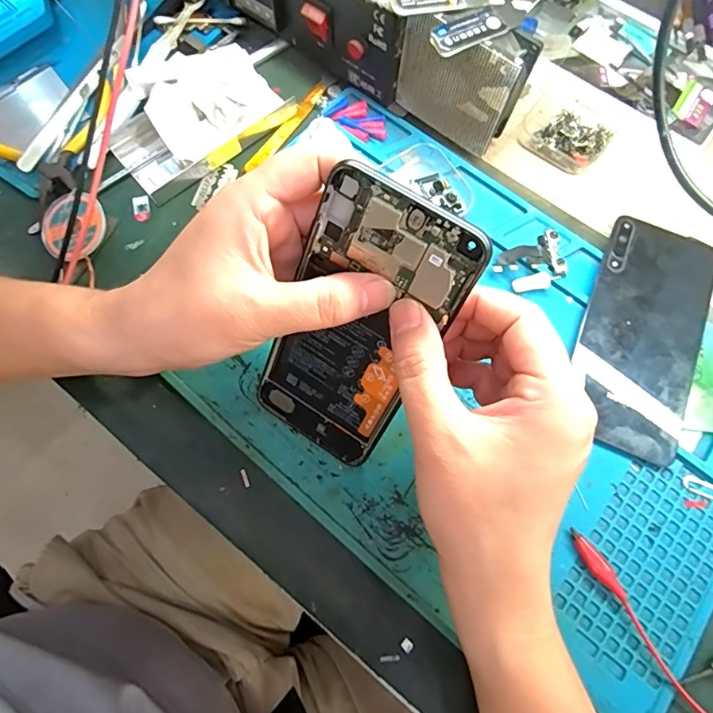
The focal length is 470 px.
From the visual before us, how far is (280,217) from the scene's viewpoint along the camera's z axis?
20.0 centimetres

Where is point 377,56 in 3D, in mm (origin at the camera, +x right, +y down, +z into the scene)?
(14, -209, 304)

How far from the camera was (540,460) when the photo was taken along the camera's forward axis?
0.176 metres

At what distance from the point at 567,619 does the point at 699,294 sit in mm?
215

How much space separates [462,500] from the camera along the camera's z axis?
0.181m

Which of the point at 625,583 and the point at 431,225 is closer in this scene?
the point at 431,225

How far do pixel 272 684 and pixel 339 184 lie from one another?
1.405 feet

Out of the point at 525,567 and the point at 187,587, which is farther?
the point at 187,587

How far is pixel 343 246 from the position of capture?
0.677 ft

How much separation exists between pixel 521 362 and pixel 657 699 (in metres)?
0.202

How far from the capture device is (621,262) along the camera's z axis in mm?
305

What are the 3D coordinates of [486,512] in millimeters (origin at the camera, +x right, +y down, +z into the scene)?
(48, 56, 179)

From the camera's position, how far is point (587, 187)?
1.101 feet

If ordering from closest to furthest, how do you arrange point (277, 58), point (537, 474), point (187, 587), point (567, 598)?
point (537, 474) < point (567, 598) < point (277, 58) < point (187, 587)

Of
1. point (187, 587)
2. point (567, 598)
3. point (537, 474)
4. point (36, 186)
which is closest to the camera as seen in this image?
point (537, 474)

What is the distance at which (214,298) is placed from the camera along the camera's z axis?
189 mm

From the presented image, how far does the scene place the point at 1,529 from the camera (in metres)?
1.004

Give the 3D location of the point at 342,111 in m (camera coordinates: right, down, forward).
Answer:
(-0.010, -0.189, 0.342)

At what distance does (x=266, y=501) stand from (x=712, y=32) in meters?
0.485

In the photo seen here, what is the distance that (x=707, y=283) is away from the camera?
30.1 cm

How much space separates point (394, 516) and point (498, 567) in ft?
0.326

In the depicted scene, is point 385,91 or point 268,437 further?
point 385,91

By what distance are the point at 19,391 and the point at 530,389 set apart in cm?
115.8
